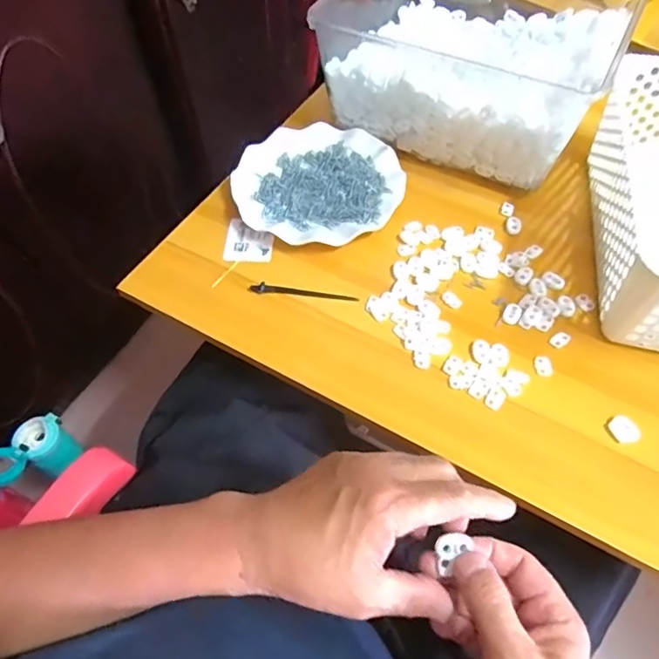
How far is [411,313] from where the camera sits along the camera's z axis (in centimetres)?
50.4

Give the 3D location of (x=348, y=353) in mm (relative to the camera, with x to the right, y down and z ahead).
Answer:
(17, 22, 486)

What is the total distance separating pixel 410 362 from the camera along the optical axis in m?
0.478

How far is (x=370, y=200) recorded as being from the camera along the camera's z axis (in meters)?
0.567

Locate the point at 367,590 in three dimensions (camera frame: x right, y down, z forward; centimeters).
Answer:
(2.1, 14.2, 28.9)

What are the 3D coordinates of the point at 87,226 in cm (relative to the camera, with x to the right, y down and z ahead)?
(-38.5, -16.4, 84.4)

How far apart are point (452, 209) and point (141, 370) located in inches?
27.54

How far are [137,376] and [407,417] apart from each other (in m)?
0.707

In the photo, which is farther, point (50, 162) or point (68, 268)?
point (68, 268)

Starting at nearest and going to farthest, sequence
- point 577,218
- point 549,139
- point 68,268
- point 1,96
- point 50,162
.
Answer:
point 549,139 < point 577,218 < point 1,96 < point 50,162 < point 68,268

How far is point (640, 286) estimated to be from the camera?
1.384ft

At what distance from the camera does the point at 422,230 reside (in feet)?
1.846

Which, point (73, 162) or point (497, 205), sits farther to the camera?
point (73, 162)

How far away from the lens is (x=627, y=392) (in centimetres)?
45.7

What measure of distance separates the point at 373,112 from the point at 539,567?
488 millimetres

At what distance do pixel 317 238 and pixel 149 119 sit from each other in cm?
46.8

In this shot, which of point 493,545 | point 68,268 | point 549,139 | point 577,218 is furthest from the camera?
point 68,268

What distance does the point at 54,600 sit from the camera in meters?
0.287

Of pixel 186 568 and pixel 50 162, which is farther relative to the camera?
pixel 50 162

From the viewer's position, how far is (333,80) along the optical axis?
1.929ft

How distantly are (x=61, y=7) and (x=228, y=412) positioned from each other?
1.797 ft

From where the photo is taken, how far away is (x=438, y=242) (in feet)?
1.818

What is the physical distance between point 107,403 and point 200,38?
658 millimetres
